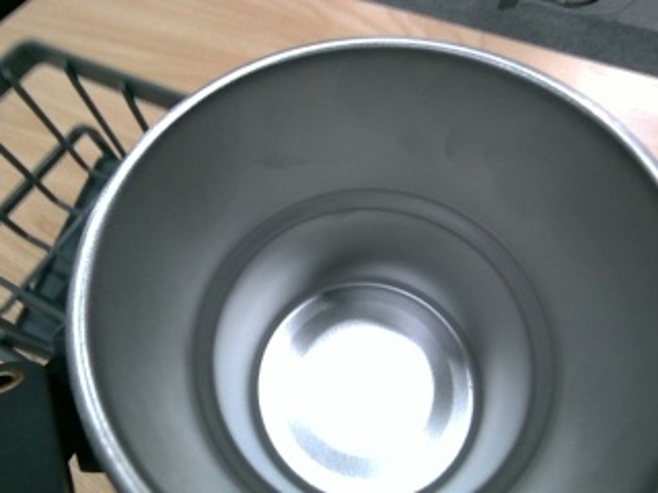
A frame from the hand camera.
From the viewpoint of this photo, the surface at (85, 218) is 7.9 inches away.
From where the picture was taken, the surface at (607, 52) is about 46.5 inches away.
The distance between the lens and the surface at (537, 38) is 48.2 inches.
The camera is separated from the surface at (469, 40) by 11.8 inches.
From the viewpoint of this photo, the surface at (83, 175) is 10.4 inches away.
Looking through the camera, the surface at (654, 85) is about 10.6 inches away.
